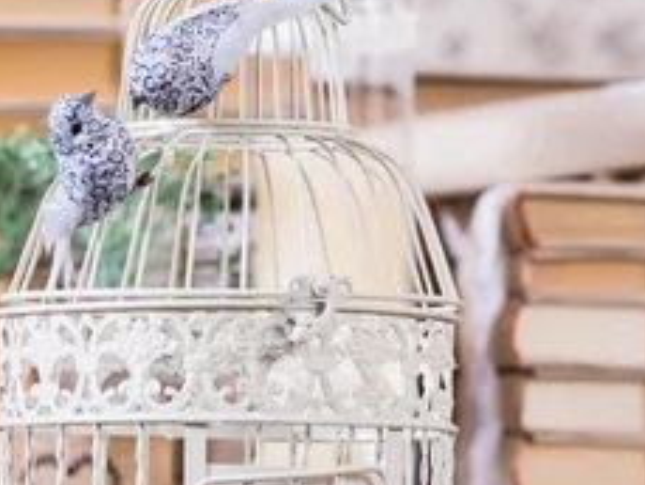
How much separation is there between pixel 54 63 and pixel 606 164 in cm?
40

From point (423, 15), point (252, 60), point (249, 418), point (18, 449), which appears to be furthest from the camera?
point (423, 15)

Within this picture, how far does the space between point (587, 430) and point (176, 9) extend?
17.0 inches

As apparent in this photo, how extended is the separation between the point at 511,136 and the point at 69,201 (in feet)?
3.40

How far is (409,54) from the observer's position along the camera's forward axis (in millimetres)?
3336

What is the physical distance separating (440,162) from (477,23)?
195cm

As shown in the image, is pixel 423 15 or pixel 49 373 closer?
pixel 49 373

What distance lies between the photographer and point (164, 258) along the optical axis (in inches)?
109

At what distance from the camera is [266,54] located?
10.6ft

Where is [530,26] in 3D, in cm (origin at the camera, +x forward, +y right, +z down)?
(517, 25, -26)

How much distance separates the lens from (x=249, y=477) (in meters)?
2.07

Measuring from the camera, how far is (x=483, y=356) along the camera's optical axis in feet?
10.0

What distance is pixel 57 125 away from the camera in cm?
215

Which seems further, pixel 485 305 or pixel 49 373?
pixel 485 305

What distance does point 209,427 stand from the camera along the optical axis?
2.16 meters

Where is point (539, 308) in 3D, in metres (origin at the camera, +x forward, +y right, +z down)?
(3.00, 0.15, 0.05)

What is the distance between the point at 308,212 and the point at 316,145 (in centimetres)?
52

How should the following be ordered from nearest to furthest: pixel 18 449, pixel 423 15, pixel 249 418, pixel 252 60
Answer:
1. pixel 249 418
2. pixel 18 449
3. pixel 252 60
4. pixel 423 15

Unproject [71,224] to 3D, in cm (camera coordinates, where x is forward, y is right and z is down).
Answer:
(217, -13, -1)

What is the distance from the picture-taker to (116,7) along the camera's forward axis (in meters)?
3.04

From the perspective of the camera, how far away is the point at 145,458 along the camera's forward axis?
7.18ft

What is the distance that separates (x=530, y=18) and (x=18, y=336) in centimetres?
299

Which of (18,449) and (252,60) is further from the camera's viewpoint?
(252,60)
